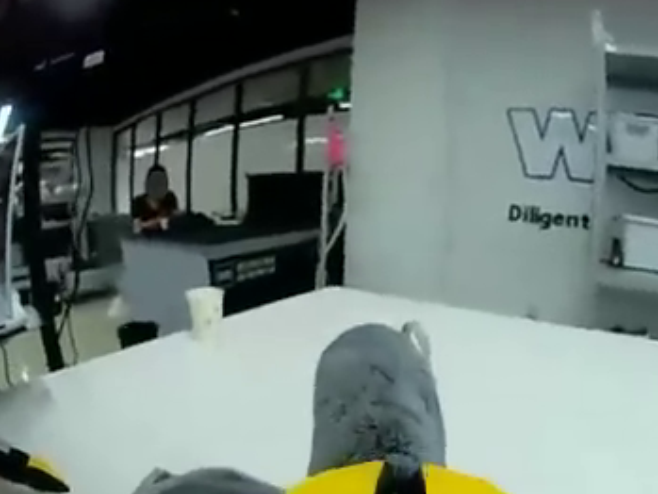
Quick sanity check: the point at (359, 191) more than 1.8 m out from the camera? Answer yes or no. yes
What distance is the point at (95, 485) from the camera at? Looking through the camera, the point at (95, 485) is about 0.30 m away.
What's the distance to the point at (249, 106) from the camera position? From the lens, the point at (249, 106) is about 4.24 m away.
How much is the distance from the point at (249, 151) to the point at (249, 106)? distance from the point at (249, 151) to the point at (249, 106) is roughly 0.52 m
Find the distance between the point at (244, 264) and the camera. The estimated depth of the point at (244, 264) from the camera is 2.34 m.
Compute the depth of the point at (244, 144) in camera coordinates. Measured from the camera, the point at (244, 144) is 4.33 m away.
How far apart, point to point, are the point at (244, 264) and the point at (95, 485)? The actual distance between the point at (244, 264) and the point at (95, 485) is close to 2.06 m.
